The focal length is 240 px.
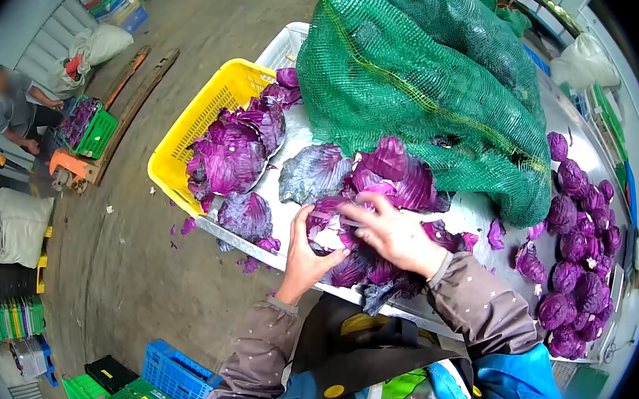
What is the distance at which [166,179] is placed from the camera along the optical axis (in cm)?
80.1

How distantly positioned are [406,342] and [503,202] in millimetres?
370

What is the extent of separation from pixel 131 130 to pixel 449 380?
6.826 ft

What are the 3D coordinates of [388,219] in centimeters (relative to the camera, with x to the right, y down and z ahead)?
(9.3, 2.6, 30.7)

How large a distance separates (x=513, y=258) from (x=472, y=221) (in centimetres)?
18.2

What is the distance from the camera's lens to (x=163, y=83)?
54.67 inches

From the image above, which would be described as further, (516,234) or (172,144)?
(172,144)

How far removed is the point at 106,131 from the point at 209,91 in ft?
3.897

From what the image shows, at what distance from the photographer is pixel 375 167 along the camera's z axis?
443 millimetres

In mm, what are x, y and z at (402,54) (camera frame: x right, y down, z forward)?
(137, -232, 305)

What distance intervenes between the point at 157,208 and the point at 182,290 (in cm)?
55.3

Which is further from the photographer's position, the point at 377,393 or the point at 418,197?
the point at 418,197

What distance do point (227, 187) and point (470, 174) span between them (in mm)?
501

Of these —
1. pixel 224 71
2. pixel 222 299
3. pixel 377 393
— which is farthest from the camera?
pixel 222 299

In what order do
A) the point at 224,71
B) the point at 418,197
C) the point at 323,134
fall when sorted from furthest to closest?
the point at 224,71
the point at 323,134
the point at 418,197

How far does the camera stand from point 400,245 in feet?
0.953

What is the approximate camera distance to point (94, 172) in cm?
118.6

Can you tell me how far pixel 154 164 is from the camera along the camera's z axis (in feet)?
2.375

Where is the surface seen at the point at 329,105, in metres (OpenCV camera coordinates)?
(0.019, -0.171, 0.405)

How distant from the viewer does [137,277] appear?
118.9cm

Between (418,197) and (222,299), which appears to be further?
(222,299)

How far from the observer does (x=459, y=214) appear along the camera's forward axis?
0.458 meters

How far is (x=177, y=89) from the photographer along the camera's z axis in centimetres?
140.0
